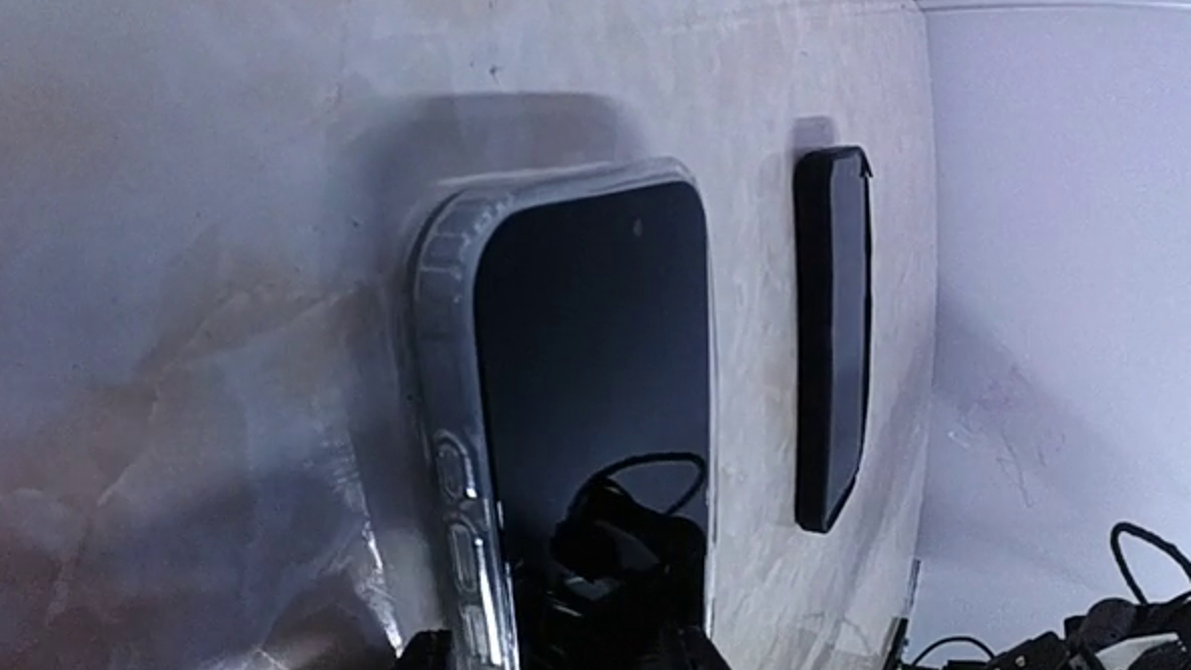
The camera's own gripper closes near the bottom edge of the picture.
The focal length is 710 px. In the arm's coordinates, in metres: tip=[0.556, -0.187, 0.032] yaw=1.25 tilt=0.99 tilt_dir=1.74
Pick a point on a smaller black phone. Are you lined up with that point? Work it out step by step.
Smaller black phone: at (831, 176)
Spot straight below the gripper: (516, 643)
Error right in the picture: about 0.171 m
Error up in the picture: about 0.087 m
Picture right, in the arm's axes = (cos(yaw), sin(yaw)) = (cos(1.25), sin(1.25)) = (0.315, 0.949)
Picture up, in the arm's axes = (-sin(yaw), cos(yaw)) = (-0.949, 0.315)
Move = error right * picture right + error up * picture up = 0.171 * (0.315, 0.949) + 0.087 * (-0.949, 0.315) = (-0.029, 0.190) m
New position = tip + move = (0.556, -0.187) + (-0.029, 0.190) = (0.527, 0.003) m
Distance to move = sqrt((-0.029)^2 + 0.190^2) = 0.192 m
Lined up (within 0.02 m)? 0.192 >= 0.02, so no
